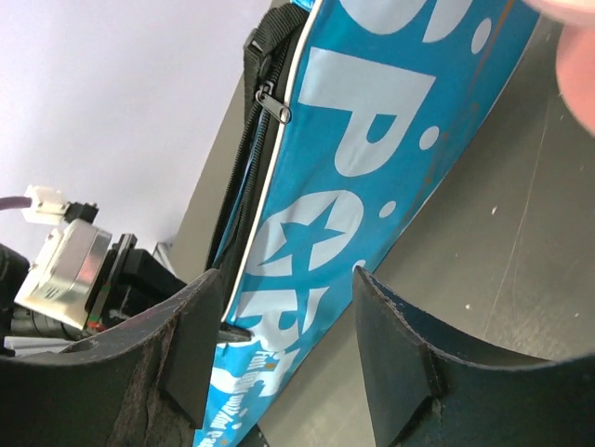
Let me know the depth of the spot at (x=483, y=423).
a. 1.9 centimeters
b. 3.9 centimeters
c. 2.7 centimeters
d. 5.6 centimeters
d

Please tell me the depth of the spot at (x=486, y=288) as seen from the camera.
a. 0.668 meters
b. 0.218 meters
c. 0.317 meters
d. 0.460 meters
c

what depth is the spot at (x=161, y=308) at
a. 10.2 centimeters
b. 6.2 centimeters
a

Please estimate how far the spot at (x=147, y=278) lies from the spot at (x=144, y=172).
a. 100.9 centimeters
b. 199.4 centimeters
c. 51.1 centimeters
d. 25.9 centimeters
c

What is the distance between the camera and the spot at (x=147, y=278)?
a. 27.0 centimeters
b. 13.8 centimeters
a

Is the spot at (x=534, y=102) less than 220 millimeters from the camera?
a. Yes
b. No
b

